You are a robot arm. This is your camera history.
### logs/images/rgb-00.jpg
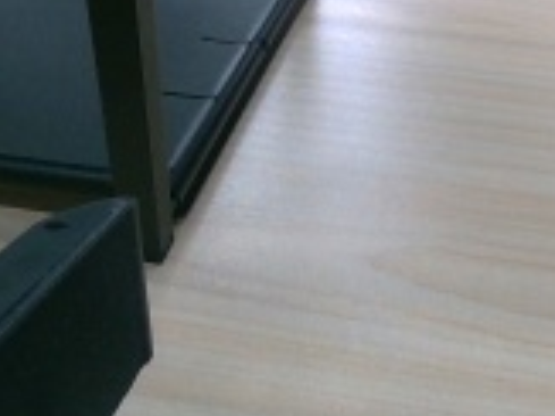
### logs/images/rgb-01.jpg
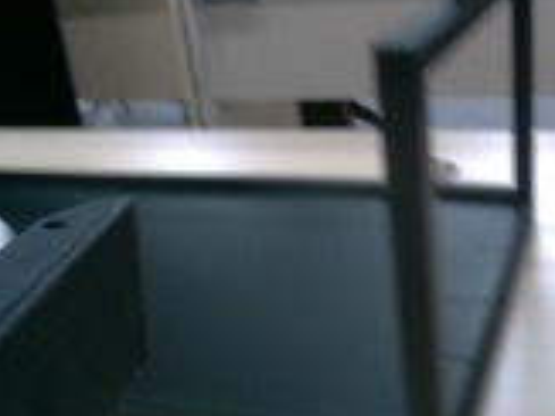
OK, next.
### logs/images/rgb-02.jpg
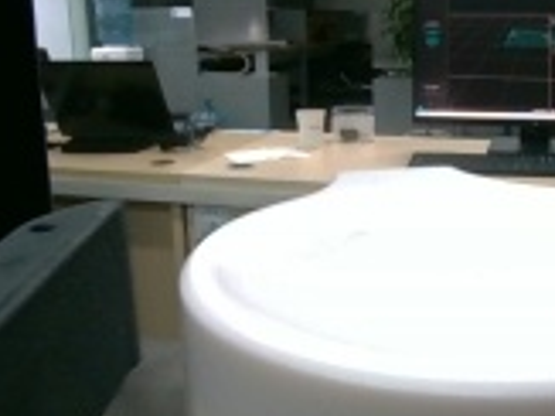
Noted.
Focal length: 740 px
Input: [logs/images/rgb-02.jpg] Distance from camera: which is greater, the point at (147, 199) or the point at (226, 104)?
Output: the point at (226, 104)
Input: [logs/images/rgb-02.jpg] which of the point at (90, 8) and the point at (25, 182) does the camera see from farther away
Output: the point at (90, 8)
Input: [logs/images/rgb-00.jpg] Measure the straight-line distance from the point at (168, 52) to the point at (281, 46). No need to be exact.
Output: ~6 cm
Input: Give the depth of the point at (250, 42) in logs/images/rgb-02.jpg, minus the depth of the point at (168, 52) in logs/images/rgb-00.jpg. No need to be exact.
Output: 410 cm
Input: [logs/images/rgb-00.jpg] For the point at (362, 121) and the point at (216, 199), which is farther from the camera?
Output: the point at (362, 121)
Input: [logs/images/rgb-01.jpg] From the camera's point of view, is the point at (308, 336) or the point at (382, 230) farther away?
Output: the point at (382, 230)
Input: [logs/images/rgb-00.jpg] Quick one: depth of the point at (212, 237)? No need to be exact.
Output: ~21 cm
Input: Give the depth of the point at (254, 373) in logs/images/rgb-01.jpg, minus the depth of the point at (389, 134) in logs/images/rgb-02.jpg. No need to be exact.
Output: -189 cm
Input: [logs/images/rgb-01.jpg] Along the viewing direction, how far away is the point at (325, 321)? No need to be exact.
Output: ~28 cm
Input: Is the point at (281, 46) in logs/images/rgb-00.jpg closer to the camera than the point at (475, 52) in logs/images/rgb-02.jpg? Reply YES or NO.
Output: YES
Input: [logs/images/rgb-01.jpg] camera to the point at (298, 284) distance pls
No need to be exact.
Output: ~31 cm
